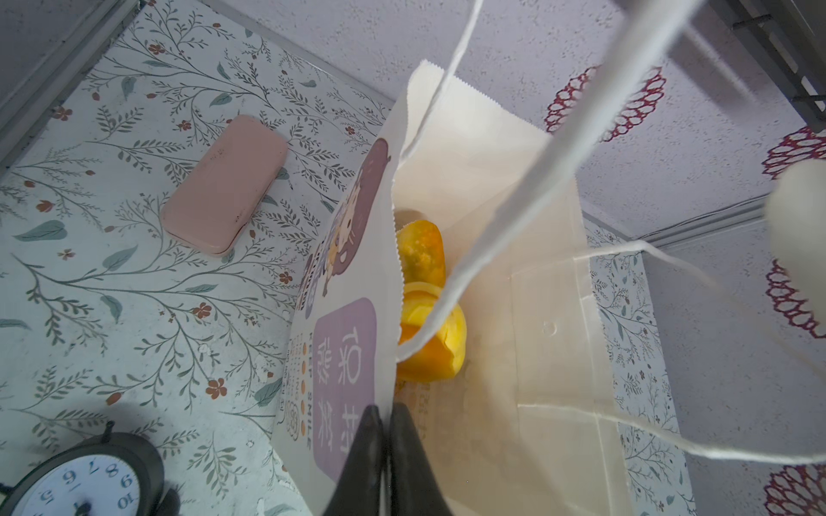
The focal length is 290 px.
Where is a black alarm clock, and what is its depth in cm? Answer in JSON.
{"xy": [104, 477], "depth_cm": 22.0}
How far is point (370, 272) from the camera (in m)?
0.110
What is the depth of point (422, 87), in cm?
14.6
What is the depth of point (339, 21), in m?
0.454
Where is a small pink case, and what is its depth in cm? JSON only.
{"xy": [208, 210], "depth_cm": 30.9}
